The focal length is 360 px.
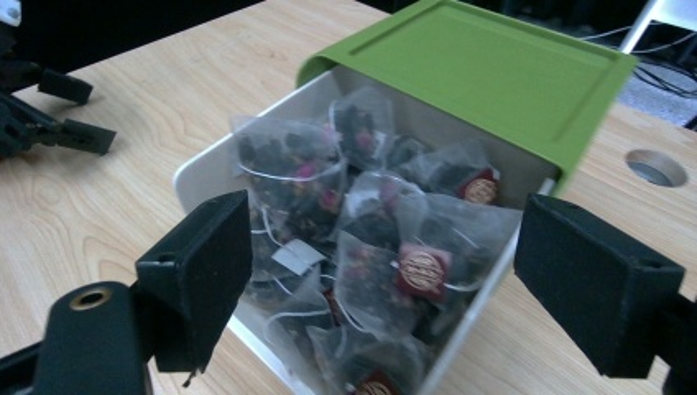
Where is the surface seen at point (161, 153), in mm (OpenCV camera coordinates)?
(-171, -40, 327)

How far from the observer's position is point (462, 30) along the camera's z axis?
0.753 ft

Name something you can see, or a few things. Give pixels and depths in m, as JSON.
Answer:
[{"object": "white box", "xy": [204, 175], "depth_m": 0.172}]

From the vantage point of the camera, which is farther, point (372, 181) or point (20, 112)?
point (20, 112)

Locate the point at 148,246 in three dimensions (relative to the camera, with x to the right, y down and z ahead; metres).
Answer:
(-0.148, 0.036, 0.264)

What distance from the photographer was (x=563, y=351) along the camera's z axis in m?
0.220

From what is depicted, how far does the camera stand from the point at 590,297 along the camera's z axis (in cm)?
7.1

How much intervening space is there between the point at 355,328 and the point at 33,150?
0.361 m

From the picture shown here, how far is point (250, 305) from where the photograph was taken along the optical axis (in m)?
0.198

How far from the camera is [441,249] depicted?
0.147 m

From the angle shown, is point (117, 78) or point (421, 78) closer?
point (421, 78)

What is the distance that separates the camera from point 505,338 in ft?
0.737

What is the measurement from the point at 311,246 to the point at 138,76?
1.180 ft

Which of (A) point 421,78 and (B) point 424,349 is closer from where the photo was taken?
(B) point 424,349

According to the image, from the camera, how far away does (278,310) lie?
16.9cm

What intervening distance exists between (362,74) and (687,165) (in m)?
0.342

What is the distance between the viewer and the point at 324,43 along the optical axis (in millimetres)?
468

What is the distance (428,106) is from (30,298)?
282mm
